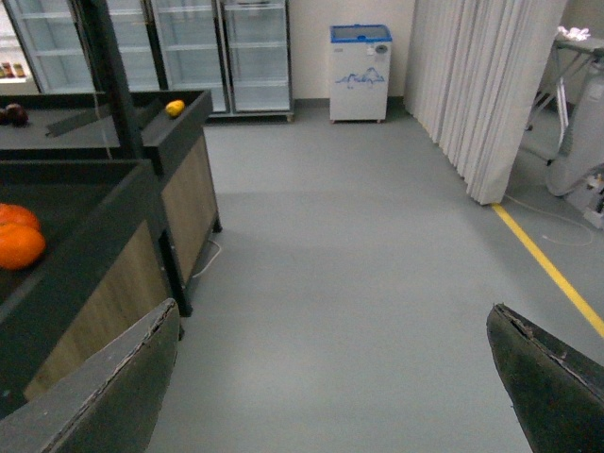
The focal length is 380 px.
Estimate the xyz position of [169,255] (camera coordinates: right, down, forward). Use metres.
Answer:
(-0.426, 0.078, 1.202)

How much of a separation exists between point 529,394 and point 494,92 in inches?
84.36

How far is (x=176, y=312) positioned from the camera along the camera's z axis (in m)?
0.097

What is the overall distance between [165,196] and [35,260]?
1.605ft

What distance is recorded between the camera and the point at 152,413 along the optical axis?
3.38 inches

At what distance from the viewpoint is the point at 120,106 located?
969 mm

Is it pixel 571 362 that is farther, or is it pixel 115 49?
pixel 115 49

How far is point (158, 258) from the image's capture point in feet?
3.781

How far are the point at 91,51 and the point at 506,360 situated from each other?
43.44 inches

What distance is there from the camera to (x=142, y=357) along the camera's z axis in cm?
7.9

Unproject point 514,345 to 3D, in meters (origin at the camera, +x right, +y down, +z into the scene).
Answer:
(0.050, 0.027, 0.088)

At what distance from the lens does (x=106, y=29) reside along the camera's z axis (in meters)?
0.898

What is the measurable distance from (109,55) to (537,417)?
1092 mm

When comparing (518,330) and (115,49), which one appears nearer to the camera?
(518,330)

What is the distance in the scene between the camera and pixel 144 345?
80 millimetres

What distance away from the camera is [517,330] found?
87 mm
